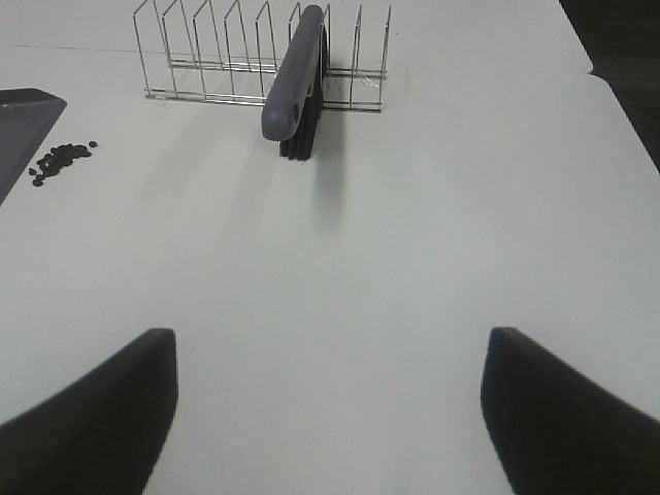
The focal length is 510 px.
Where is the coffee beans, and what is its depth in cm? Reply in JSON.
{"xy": [59, 160], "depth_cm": 57.4}
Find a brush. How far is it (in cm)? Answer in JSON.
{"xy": [293, 84], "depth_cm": 45.0}
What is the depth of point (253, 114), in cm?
64.2
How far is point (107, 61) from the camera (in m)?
0.726
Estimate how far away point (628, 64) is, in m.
2.383
